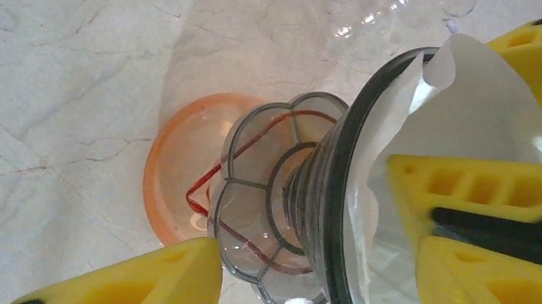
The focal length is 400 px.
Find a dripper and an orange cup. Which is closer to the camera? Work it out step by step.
Dripper: pixel (291, 198), depth ≈ 15.2 cm
Orange cup: pixel (171, 178), depth ≈ 22.6 cm
Depths: 15.2 < 22.6
Answer: dripper
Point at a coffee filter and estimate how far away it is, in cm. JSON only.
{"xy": [472, 107], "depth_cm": 12.6}
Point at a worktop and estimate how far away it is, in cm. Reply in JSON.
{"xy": [90, 17], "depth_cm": 20.7}
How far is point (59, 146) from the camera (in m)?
0.194
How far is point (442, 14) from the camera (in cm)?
41.8
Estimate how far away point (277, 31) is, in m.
0.283
